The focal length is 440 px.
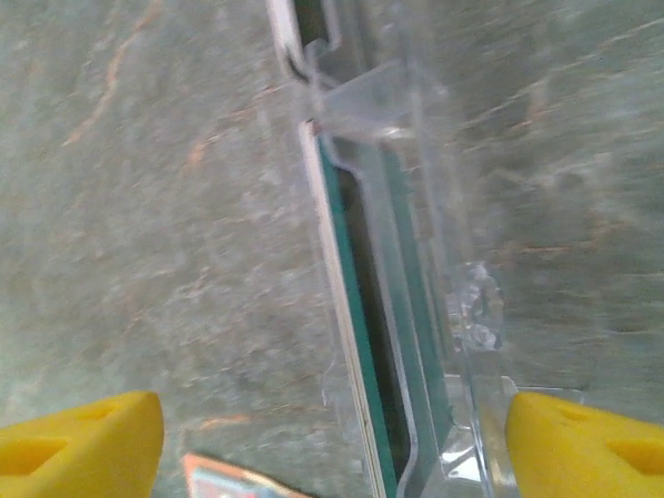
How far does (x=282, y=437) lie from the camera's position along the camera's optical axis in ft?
0.832

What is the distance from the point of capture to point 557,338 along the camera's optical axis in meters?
0.158

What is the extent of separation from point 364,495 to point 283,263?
0.127m

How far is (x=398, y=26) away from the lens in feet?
0.589

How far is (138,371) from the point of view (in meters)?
0.346

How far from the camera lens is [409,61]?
0.586ft

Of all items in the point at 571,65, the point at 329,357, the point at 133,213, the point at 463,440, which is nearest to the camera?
the point at 571,65

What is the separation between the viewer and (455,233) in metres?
0.176

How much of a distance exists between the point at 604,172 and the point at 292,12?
158 millimetres

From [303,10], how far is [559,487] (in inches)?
8.32

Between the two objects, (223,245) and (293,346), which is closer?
(293,346)

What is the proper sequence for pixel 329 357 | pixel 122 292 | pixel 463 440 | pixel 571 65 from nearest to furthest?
pixel 571 65
pixel 463 440
pixel 329 357
pixel 122 292

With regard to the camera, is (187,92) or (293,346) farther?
(187,92)

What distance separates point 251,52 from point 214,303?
0.150 metres

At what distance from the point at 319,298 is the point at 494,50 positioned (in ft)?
0.445

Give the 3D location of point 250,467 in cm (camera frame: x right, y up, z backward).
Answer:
(-5.2, -14.0, -27.5)

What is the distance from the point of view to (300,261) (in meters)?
0.228

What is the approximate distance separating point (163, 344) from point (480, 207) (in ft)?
0.822

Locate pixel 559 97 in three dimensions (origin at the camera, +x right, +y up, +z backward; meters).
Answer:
(0.078, 0.052, -0.148)

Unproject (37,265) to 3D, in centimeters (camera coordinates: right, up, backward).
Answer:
(-30.6, -1.7, -44.7)

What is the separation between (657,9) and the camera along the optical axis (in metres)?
0.130

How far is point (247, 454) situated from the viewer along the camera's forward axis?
0.275 metres

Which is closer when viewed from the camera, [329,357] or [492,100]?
[492,100]
